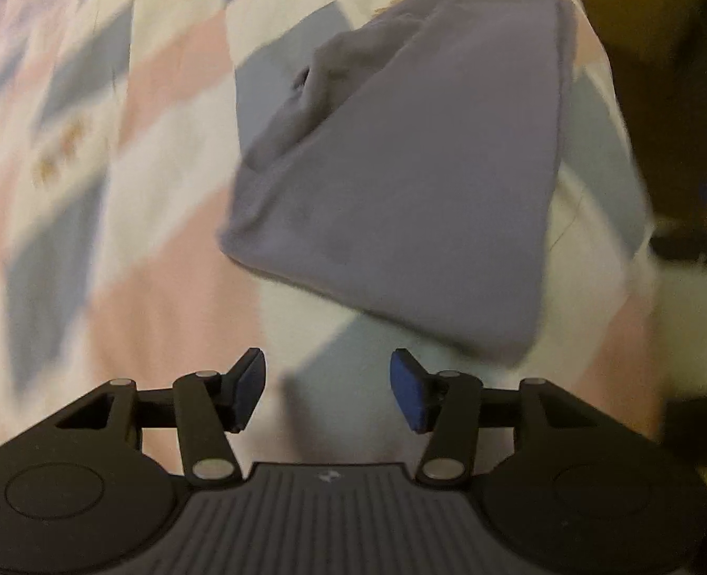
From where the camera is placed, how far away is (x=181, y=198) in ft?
0.786

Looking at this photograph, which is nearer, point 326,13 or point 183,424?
point 183,424

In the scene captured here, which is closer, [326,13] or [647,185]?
[326,13]

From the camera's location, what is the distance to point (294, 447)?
0.177 m

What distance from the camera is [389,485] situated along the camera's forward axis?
59 mm

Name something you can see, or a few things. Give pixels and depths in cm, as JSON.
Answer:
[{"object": "grey-lilac garment", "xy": [404, 173], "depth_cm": 22.1}]

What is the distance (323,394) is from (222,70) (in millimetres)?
292

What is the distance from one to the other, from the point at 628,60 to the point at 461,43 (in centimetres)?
156.0

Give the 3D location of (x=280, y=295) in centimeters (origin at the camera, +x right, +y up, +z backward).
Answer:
(-3.9, -0.5, -20.9)

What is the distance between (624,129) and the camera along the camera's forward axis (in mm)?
267

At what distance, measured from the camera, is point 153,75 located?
0.312 meters

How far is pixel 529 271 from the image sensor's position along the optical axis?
0.204 m

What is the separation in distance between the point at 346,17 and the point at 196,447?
375 millimetres

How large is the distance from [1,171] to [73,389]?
0.927 ft

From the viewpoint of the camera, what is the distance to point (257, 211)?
0.203m

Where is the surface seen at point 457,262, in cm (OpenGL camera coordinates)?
(5.6, 1.3, -20.5)

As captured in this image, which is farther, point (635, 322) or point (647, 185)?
point (647, 185)

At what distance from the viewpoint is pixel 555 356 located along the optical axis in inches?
7.53
